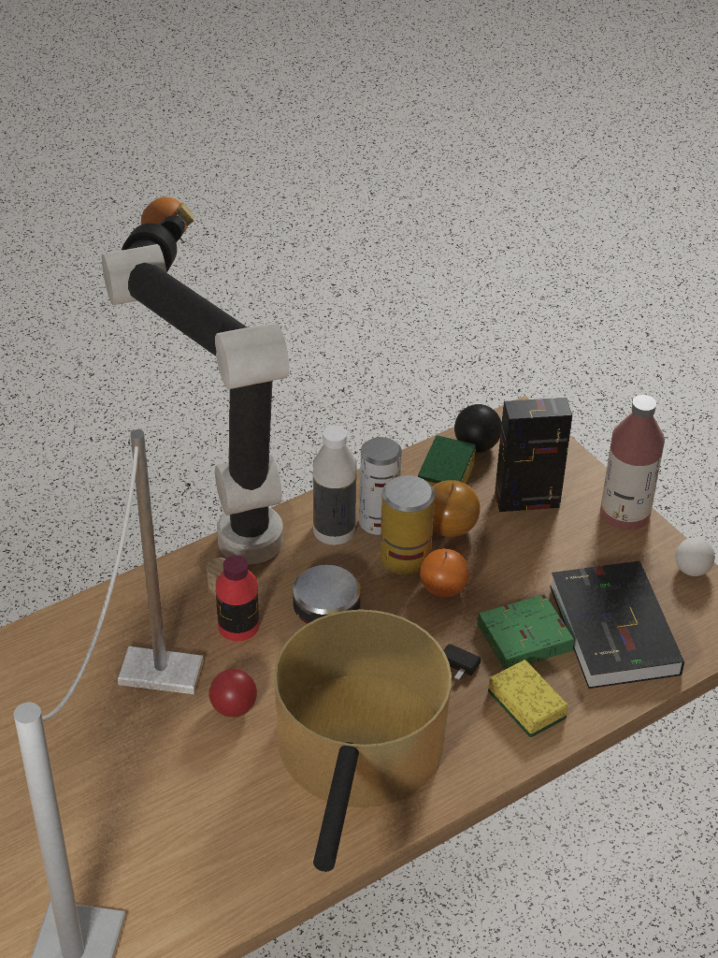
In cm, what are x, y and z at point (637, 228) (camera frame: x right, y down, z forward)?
(66.9, -60.2, 396.7)

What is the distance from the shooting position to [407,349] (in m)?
3.615

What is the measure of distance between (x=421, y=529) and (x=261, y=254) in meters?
1.914

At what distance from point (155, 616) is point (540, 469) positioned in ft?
1.853

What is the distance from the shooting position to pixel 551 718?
76.28 inches

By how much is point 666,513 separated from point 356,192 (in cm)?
127.7

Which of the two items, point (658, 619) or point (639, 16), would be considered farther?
point (639, 16)

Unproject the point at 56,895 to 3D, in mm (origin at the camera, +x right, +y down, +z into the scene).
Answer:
(-297, 409, 1618)

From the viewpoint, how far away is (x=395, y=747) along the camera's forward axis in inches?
70.64

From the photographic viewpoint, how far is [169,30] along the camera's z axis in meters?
4.647

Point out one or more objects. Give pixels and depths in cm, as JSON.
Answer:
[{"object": "box", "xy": [532, 454], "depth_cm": 215.0}, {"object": "sponge", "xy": [527, 698], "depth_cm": 195.0}]

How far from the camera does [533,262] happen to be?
3860 mm

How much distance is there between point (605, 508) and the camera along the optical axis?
2196mm

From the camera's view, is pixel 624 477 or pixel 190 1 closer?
pixel 624 477

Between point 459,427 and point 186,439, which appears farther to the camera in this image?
point 186,439

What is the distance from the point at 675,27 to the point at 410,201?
119.2 centimetres

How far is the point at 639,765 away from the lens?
2.800 meters

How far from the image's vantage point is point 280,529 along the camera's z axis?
214.0cm
